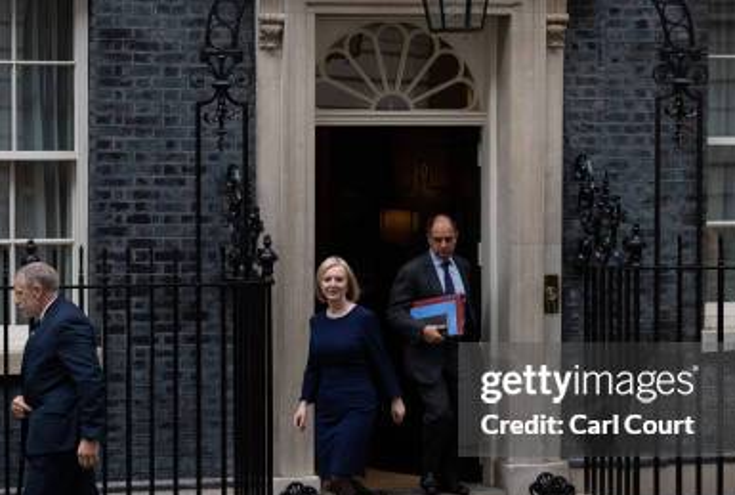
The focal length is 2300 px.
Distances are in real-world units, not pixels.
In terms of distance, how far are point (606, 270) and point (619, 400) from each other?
77 centimetres

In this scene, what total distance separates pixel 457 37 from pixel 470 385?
7.02 feet

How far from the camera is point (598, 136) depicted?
46.2ft

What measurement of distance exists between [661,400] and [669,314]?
92 cm

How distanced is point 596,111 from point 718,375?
1.87 meters

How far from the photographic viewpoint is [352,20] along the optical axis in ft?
45.6

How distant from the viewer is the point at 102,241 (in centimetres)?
1349

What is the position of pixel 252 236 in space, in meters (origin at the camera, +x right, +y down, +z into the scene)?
(-0.65, -0.06, 12.94)

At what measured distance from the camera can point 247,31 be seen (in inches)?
535

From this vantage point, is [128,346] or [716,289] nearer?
[128,346]

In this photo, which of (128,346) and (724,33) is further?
(724,33)

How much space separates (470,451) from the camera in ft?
46.6

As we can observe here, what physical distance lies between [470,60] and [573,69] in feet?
2.10

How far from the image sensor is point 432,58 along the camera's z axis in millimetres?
14186

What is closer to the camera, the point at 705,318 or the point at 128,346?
the point at 128,346

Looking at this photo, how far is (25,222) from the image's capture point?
13693mm

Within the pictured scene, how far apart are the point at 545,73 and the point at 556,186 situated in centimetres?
69

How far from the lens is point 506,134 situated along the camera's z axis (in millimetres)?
13973

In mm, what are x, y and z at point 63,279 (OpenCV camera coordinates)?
(-1825, 195, 13785)

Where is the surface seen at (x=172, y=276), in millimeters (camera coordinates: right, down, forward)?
(-1134, 167, 13359)

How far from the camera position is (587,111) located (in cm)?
1406
